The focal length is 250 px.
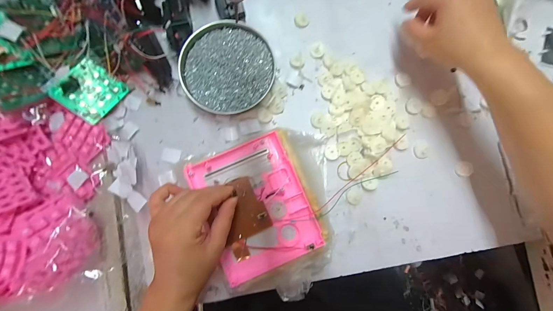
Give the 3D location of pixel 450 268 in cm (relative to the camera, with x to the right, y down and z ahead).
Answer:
(42.9, 27.8, 61.5)

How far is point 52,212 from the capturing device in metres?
0.30

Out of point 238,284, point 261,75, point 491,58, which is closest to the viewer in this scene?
point 491,58

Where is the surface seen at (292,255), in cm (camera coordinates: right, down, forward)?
(2.1, 13.0, 32.7)

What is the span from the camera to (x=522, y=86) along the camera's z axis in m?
0.25

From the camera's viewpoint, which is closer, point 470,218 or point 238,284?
point 238,284

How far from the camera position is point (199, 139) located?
0.37 meters

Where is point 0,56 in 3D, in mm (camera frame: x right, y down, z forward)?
(-341, -122, 308)

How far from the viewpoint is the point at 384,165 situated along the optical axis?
0.37 m

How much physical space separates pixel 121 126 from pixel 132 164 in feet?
0.21

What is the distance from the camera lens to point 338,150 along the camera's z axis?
36.6 cm

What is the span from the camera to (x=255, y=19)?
0.39m

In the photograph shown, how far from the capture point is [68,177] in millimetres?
341

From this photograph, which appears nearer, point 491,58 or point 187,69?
point 491,58

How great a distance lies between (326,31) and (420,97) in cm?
17.8

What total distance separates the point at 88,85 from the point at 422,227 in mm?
520

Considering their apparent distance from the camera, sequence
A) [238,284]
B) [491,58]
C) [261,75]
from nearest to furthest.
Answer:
[491,58], [238,284], [261,75]

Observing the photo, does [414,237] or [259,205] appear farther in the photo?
[414,237]

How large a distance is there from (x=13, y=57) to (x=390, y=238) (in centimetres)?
56.0

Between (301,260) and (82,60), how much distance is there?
0.40 meters

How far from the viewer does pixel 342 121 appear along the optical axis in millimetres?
370

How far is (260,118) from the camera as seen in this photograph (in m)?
0.37

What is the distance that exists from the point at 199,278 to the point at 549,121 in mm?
379
